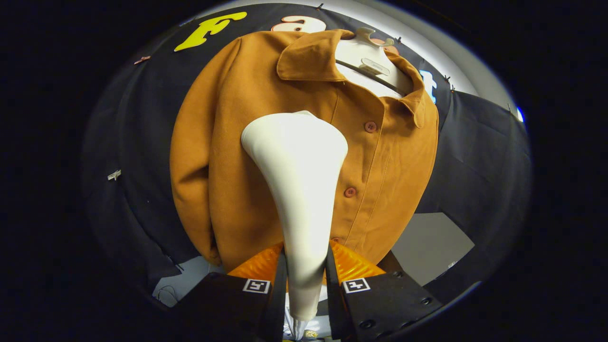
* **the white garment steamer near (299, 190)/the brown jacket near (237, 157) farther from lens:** The brown jacket.
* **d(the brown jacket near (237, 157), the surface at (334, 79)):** 12.6 cm.
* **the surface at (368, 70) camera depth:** 15.3 cm.
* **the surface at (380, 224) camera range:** 24.3 cm.
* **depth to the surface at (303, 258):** 9.9 cm.
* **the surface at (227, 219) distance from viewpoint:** 15.8 cm.
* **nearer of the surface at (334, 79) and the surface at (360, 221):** The surface at (334, 79).
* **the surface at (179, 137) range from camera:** 11.4 cm.
